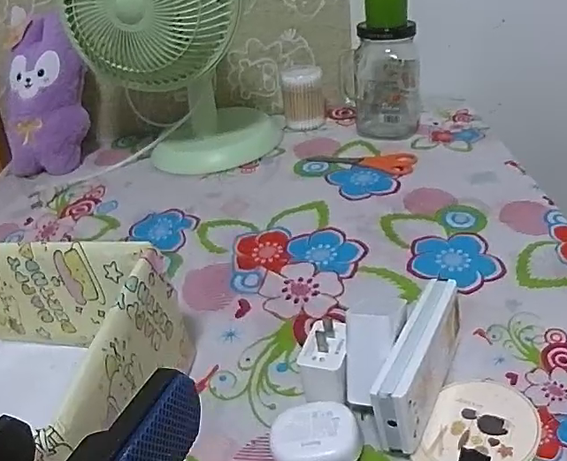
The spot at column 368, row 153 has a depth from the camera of 63.5 centimetres.
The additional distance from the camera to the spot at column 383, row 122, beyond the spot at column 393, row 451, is 34.9 centimetres.
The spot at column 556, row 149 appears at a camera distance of 81.9 centimetres.
